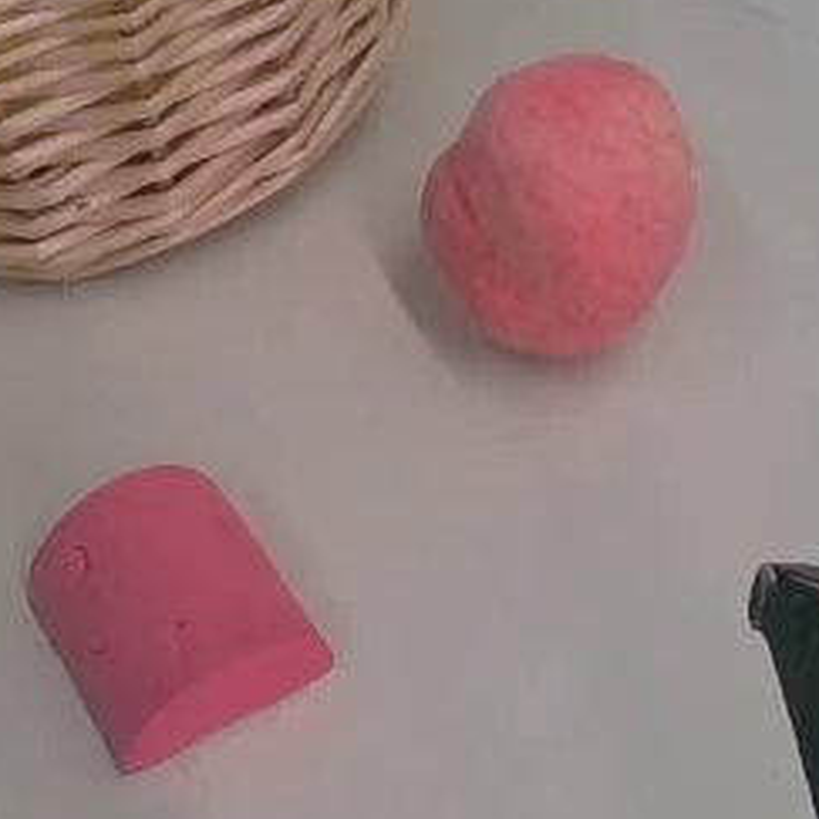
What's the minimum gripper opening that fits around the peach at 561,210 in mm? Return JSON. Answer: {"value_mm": 54}
